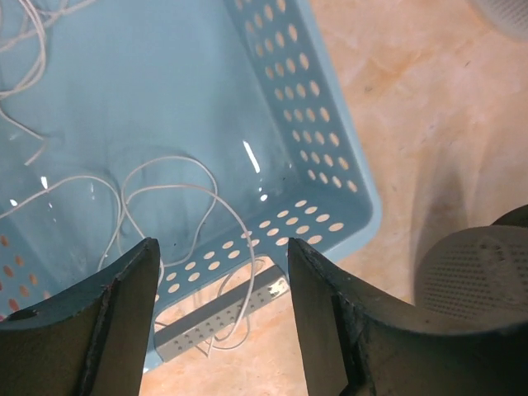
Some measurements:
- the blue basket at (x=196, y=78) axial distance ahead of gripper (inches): 5.2
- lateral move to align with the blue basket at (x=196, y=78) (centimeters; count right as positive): -1.8
